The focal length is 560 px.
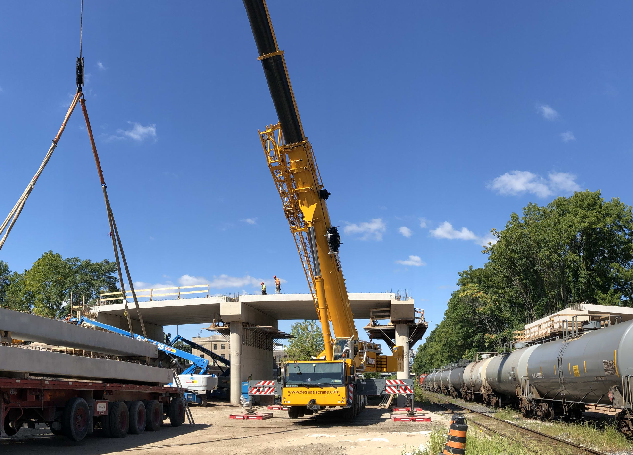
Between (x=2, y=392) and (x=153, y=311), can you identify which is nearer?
(x=2, y=392)

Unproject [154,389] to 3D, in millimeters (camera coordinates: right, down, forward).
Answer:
(-5061, 5031, 17265)

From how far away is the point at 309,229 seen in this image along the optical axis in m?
19.2

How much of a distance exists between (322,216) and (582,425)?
10135 mm

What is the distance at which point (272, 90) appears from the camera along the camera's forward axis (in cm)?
1656

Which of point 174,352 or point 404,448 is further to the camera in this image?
point 174,352

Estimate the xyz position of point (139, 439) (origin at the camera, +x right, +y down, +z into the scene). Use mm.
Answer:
(-4665, 5571, 14588)

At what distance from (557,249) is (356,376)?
1117 inches

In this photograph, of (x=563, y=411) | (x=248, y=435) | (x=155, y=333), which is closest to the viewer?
(x=248, y=435)

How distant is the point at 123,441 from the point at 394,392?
12.7 m

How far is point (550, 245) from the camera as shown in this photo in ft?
145

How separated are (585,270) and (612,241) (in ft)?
9.31

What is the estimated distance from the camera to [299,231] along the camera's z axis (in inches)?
770

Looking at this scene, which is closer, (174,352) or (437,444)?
(437,444)

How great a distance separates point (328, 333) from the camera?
20446 millimetres

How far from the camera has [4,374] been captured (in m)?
11.0

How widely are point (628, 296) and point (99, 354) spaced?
129 feet

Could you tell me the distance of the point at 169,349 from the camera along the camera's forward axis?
32471mm

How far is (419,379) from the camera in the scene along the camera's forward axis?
64890 millimetres

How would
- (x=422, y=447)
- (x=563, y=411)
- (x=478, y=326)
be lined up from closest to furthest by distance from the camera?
1. (x=422, y=447)
2. (x=563, y=411)
3. (x=478, y=326)

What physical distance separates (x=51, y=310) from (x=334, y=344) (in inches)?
2227

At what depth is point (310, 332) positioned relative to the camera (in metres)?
50.9

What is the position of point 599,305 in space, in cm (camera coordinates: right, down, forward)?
(1534, 421, 3196)
